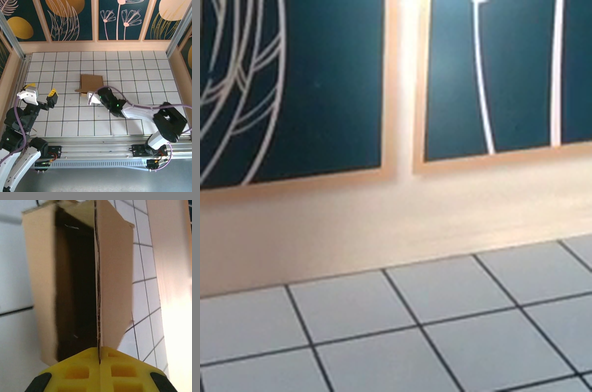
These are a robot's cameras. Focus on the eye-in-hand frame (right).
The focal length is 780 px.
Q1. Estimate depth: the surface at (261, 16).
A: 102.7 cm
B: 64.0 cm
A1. B: 64.0 cm

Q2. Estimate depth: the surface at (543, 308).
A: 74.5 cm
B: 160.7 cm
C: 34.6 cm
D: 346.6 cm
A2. A: 74.5 cm

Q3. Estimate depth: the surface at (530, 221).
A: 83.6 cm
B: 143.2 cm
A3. A: 83.6 cm

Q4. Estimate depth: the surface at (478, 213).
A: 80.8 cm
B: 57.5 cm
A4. A: 80.8 cm

